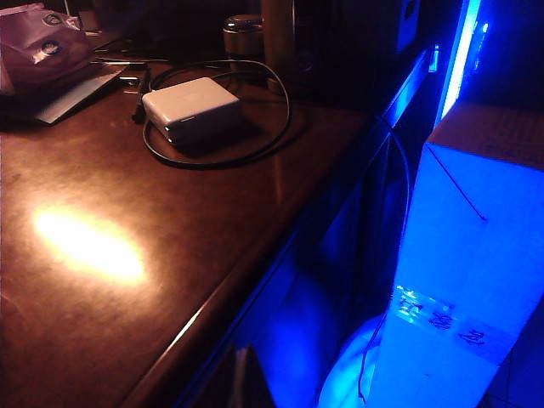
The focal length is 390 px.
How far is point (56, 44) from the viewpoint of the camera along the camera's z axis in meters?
0.483

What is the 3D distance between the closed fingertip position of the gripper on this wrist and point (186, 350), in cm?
12.5

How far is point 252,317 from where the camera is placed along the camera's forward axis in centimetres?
25.1

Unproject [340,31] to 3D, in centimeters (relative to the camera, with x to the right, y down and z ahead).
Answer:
(8.4, -22.6, 51.2)

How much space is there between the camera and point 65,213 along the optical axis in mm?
305

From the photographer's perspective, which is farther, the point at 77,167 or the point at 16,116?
the point at 16,116

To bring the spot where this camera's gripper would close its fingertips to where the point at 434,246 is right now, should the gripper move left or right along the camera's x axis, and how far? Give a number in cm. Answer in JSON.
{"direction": "right", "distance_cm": 14.9}

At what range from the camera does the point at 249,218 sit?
0.289 meters

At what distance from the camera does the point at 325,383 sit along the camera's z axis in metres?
0.885

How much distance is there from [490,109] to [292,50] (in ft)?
0.696

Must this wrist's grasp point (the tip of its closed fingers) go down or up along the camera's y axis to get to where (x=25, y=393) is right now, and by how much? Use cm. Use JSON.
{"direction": "down", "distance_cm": 5.7}

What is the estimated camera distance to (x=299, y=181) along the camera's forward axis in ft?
1.062

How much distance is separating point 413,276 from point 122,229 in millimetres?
266

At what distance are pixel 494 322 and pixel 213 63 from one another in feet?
1.471

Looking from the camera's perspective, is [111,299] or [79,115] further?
[79,115]

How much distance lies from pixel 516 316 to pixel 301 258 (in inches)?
7.97

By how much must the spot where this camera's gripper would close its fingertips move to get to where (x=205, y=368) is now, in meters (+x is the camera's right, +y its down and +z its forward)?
(-0.030, 0.053, 0.117)

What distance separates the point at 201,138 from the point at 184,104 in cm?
3.8

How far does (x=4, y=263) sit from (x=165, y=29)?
1.692 feet

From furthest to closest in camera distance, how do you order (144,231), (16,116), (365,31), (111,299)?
(365,31), (16,116), (144,231), (111,299)

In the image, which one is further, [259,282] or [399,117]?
[399,117]

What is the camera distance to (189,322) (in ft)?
0.719

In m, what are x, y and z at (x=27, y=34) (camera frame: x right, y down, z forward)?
(-0.300, -0.203, 0.465)

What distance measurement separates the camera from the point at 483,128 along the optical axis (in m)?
0.309

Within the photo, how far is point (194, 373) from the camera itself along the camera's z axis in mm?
206

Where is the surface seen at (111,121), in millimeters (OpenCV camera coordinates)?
(-185, -92, 436)

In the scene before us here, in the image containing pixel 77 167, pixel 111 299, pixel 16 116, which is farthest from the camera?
pixel 16 116
